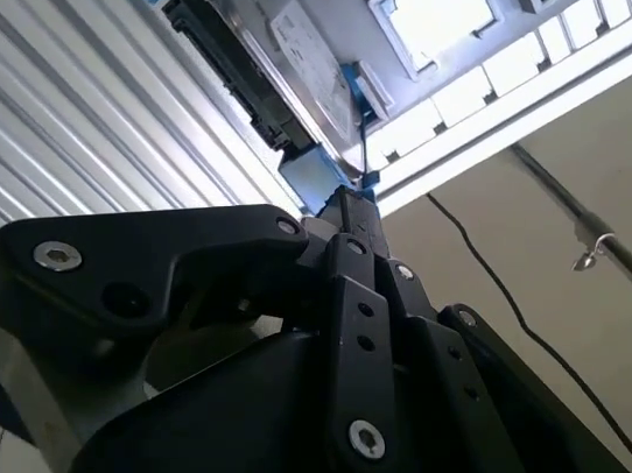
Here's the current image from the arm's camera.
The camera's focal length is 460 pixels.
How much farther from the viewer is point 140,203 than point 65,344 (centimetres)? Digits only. 30.0
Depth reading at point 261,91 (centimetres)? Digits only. 16.3
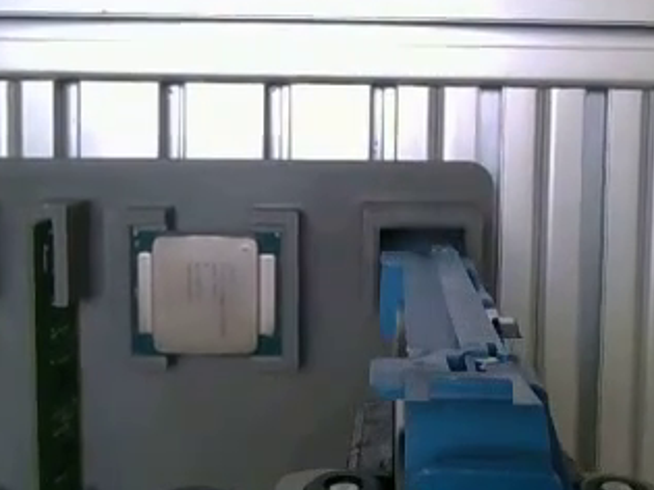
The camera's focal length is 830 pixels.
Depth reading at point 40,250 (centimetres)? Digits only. 28.4
